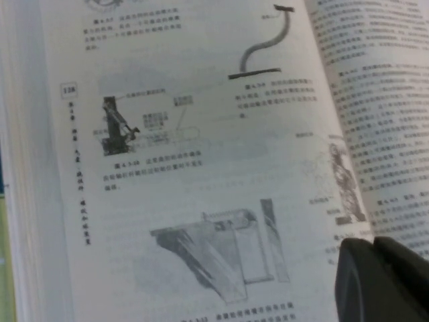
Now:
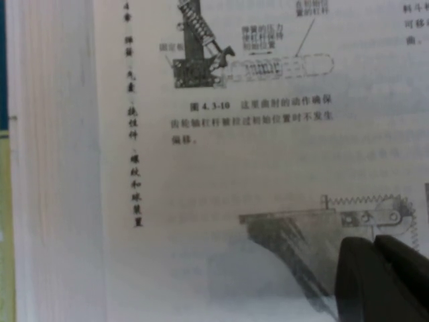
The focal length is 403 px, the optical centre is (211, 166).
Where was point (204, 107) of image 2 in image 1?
[123, 165]
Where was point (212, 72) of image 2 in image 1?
[127, 144]
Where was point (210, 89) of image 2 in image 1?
[126, 154]
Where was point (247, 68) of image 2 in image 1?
[148, 138]
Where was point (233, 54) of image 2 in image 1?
[139, 131]
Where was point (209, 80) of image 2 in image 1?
[125, 148]
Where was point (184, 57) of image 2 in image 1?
[108, 137]
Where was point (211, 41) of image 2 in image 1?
[124, 125]
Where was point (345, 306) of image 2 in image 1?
on the gripper
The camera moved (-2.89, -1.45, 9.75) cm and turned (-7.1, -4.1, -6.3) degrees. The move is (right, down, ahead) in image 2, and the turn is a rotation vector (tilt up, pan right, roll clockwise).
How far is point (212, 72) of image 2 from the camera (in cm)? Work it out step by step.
In image 1: (127, 144)
Lens distortion: small
With the camera's turn undone = (127, 144) rotated by (7.1, 4.1, 6.3) degrees = (161, 86)
Disparity in x = 161 − 212 = -51 px
Pixels from centre = 161 − 211 = -50 px
Depth = (focal length × move right − pixels from centre × move ahead) / disparity = (403 × (-2.89) − (-50) × 9.75) / (-51) = (-1164.67 − (-487.5)) / (-51) = -677.17 / (-51) = 13.3 cm
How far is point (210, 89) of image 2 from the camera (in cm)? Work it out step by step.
In image 1: (126, 154)
Lens distortion: small
With the camera's turn undone = (126, 154) rotated by (7.1, 4.1, 6.3) degrees = (159, 96)
Disparity in x = 159 − 210 = -51 px
Pixels from centre = 159 − 211 = -52 px
Depth = (focal length × move right − pixels from centre × move ahead) / disparity = (403 × (-2.89) − (-52) × 9.75) / (-51) = (-1164.67 − (-507)) / (-51) = -657.67 / (-51) = 12.9 cm
